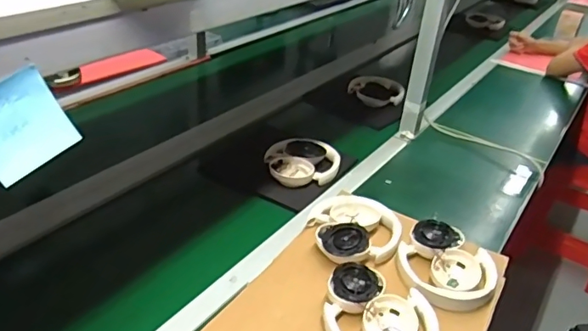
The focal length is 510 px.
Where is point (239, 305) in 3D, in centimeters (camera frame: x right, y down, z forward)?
(-8.1, 20.7, 75.1)

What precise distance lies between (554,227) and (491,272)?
1183 mm

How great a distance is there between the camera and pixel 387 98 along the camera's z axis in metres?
1.403

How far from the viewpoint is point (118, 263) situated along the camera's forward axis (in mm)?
1603

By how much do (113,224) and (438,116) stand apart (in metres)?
0.991

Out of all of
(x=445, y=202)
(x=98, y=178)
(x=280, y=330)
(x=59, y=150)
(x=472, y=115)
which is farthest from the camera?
(x=472, y=115)

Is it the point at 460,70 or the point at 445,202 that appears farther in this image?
the point at 460,70

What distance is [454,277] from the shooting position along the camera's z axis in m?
0.819

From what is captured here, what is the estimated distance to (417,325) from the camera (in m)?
0.722

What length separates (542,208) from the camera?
5.921ft

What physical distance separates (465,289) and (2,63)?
697 millimetres

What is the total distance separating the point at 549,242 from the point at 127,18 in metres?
1.790

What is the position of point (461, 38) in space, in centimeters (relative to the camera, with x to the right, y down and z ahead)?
(76.5, -57.9, 231.2)

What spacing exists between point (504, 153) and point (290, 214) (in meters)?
0.550

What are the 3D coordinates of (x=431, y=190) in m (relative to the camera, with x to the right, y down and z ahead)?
(0.334, 0.061, 1.234)

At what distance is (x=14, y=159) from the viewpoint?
1.391ft

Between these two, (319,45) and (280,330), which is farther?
(319,45)

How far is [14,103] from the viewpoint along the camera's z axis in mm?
424

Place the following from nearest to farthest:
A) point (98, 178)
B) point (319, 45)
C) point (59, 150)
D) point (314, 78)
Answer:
point (59, 150) < point (98, 178) < point (314, 78) < point (319, 45)

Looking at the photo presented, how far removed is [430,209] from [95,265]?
995mm

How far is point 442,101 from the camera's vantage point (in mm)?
1470

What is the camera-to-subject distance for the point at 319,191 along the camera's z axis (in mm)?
1035

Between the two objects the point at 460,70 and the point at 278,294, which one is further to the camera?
the point at 460,70
